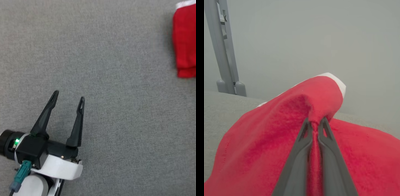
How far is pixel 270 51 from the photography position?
0.521 meters

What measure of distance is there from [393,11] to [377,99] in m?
0.331

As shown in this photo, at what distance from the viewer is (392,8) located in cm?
37.8

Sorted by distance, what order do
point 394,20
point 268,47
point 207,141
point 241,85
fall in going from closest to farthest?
point 207,141, point 394,20, point 268,47, point 241,85

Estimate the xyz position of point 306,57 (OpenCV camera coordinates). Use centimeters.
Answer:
(1.9, -15.5, 51.1)

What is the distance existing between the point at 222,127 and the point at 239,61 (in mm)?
398

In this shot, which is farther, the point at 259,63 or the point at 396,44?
the point at 259,63

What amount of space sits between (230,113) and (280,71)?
0.326 metres

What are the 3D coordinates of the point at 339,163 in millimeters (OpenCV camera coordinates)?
(17, 30, 60)

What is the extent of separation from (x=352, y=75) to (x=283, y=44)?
0.960ft

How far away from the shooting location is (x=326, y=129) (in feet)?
0.276

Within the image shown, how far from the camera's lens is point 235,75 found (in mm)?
607

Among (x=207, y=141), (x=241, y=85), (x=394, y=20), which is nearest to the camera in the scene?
(x=207, y=141)

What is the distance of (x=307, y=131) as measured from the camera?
8.4cm

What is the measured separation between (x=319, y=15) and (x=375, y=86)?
351mm

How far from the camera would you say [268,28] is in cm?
47.4

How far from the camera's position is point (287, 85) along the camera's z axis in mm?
594

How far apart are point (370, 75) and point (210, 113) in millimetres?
522

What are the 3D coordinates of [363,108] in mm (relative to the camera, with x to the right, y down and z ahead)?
(286, 50, 608)

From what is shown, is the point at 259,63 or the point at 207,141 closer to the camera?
the point at 207,141

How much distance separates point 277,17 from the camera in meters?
0.449

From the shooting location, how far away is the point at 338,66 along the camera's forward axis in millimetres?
512

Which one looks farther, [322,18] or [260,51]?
[260,51]
